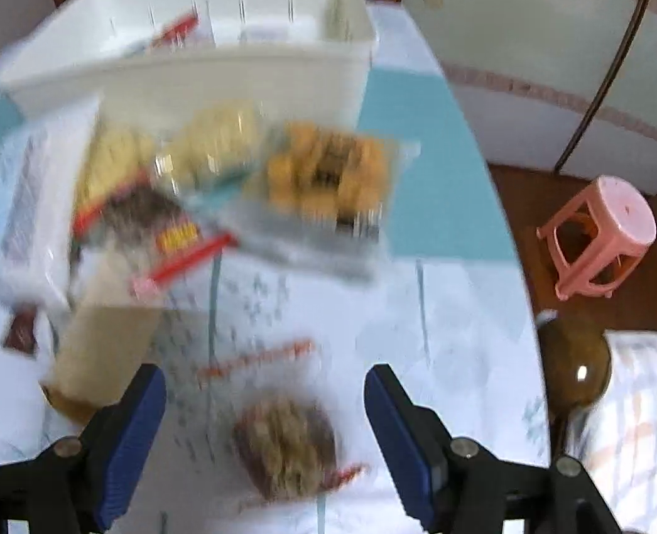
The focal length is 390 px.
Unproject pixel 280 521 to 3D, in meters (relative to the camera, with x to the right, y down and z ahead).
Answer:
(-0.019, 0.130, 0.164)

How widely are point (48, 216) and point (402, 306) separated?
0.223 metres

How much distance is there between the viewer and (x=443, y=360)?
0.216m

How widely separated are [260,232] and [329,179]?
4.9 centimetres

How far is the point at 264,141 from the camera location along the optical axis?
231 mm

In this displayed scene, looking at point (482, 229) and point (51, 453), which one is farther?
point (482, 229)

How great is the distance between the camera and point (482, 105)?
1049 mm

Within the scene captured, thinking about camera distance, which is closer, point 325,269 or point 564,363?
point 325,269

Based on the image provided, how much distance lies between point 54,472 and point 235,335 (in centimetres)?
15.6

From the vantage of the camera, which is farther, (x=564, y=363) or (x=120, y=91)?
(x=564, y=363)

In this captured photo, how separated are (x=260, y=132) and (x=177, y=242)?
0.286ft

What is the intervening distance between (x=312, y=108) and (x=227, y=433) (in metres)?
0.224

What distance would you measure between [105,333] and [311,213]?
5.36 inches

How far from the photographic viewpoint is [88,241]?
20.9 centimetres

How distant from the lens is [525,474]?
2.80 inches

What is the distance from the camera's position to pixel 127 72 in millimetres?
219

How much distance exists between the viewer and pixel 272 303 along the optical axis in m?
0.224

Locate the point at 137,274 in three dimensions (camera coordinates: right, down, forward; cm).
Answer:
(-10.6, 0.4, 19.6)

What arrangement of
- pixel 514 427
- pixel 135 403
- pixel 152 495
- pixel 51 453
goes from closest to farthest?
pixel 51 453, pixel 135 403, pixel 152 495, pixel 514 427

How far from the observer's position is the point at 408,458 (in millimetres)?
80

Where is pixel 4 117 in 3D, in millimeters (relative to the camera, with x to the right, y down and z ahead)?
(-370, -183, 305)

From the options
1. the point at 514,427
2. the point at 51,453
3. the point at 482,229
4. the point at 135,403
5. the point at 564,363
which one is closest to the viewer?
the point at 51,453

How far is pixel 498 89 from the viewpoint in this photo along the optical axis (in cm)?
99.0
